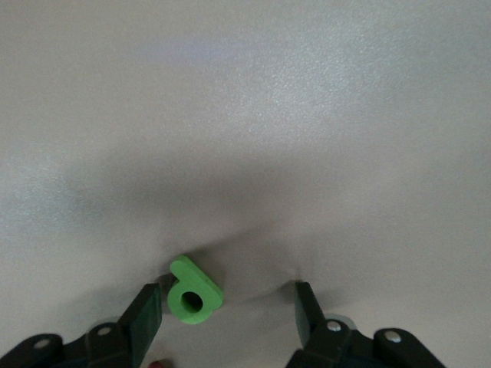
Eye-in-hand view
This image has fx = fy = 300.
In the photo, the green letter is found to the left of the gripper.
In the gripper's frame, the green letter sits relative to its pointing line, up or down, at 10 mm up.
